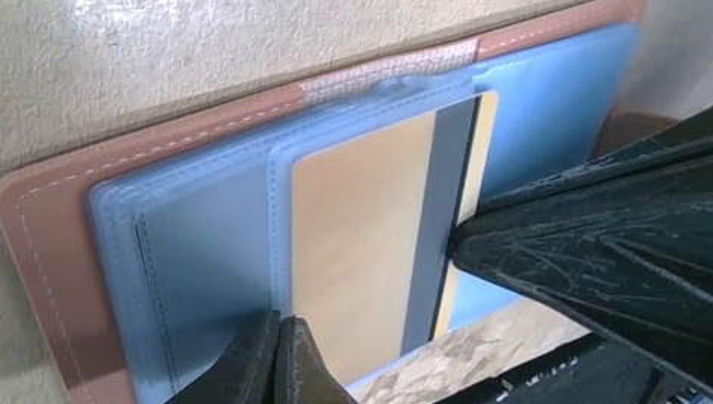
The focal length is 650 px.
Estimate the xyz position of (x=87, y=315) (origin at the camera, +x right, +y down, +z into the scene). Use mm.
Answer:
(-52, 22, 121)

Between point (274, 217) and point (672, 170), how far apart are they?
0.302 ft

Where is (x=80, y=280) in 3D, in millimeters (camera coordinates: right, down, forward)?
(-51, 15, 117)

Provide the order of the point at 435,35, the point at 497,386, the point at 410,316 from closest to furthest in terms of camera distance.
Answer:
the point at 435,35, the point at 410,316, the point at 497,386

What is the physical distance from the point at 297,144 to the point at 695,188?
3.44 inches

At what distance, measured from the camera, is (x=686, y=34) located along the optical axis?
202 mm

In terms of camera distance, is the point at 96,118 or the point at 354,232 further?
the point at 354,232

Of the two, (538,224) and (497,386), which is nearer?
(538,224)

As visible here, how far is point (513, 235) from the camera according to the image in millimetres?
163

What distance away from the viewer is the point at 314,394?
0.310 feet

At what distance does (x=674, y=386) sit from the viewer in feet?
1.31

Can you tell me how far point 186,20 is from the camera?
4.23 inches

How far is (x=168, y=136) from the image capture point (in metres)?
0.11

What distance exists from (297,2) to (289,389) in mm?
68

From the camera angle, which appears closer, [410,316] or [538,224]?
[538,224]

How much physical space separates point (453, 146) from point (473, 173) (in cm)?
1.4

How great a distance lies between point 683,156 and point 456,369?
12.2cm

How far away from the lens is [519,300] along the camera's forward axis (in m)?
0.24

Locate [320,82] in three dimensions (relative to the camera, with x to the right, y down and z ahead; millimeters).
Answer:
(-7, -24, 130)

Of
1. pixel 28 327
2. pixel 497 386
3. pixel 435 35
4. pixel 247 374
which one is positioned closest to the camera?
pixel 247 374

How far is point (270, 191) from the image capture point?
0.13 meters

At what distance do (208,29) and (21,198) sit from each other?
42mm

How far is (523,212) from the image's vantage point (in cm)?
16.5
